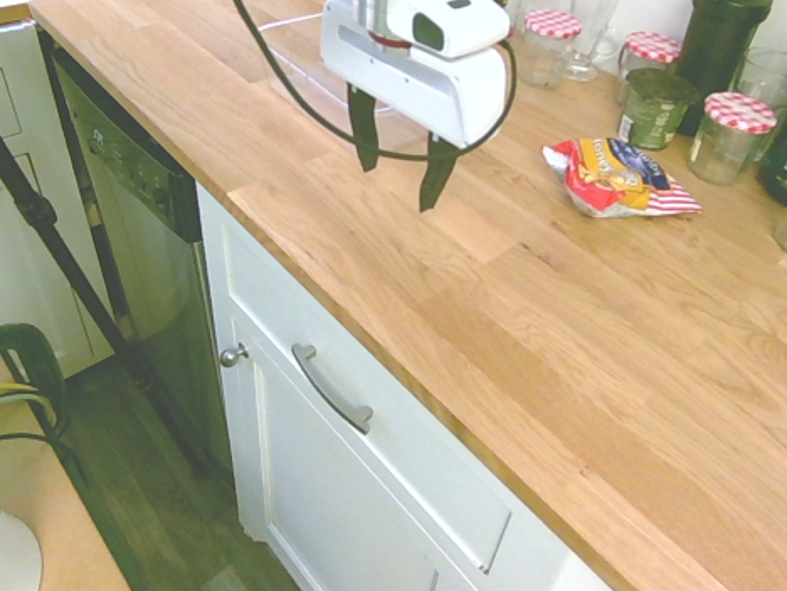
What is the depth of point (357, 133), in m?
0.651
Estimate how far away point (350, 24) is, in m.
0.581
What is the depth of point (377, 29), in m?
0.519
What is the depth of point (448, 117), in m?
0.531
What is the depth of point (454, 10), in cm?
49.4
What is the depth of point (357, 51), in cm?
58.8
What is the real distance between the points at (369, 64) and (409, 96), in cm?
5.4
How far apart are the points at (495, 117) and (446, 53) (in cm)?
7.3
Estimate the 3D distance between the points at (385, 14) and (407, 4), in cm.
2.2
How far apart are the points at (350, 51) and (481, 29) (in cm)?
15.0
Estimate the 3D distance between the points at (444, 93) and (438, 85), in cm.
1.1
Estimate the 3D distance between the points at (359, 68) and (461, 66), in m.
0.135
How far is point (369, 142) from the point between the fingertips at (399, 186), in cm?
5.2
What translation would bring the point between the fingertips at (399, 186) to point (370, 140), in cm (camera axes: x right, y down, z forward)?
-2.8, -4.5, 0.1
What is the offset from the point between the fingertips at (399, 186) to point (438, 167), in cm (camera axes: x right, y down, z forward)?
3.6, -1.5, -6.9
